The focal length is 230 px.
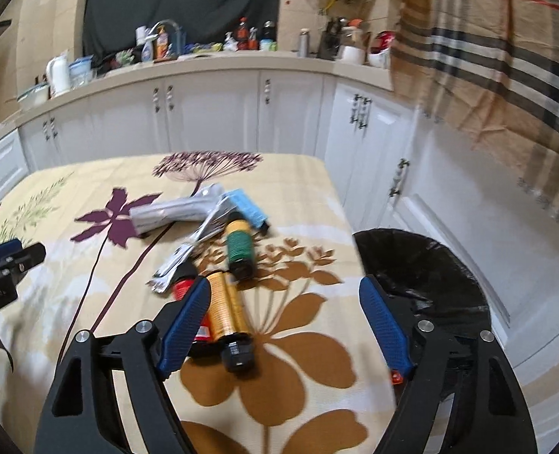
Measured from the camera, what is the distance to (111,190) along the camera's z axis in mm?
275

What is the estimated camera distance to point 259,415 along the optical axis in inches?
4.17

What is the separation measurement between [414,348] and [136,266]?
0.21 m

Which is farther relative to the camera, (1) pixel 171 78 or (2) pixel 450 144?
(1) pixel 171 78

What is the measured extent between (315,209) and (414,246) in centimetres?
21.7

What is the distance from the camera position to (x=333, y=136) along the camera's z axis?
102.4 centimetres

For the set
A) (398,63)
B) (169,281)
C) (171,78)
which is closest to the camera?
(169,281)

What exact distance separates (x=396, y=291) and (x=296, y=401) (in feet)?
1.07

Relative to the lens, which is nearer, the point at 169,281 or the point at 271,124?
the point at 169,281

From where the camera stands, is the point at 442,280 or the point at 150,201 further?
the point at 442,280

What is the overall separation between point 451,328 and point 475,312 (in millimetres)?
46

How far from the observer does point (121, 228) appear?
0.22m

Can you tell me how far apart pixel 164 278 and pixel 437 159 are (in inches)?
22.02

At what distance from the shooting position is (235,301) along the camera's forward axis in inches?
5.82

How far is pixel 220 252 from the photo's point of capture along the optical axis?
205 millimetres

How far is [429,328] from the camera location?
2.65 inches

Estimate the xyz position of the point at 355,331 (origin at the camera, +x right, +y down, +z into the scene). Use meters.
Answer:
(0.054, 0.075, 0.151)

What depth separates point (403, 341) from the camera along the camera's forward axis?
66mm

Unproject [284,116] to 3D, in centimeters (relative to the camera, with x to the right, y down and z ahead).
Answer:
(2.3, -51.7, 100.9)

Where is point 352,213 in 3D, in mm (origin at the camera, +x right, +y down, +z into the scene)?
(294, -55, 921)

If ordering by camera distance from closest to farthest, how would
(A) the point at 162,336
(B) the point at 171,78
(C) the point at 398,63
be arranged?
(A) the point at 162,336, (C) the point at 398,63, (B) the point at 171,78

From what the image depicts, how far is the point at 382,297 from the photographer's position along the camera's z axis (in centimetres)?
9.1

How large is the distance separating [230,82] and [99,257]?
37.21 inches
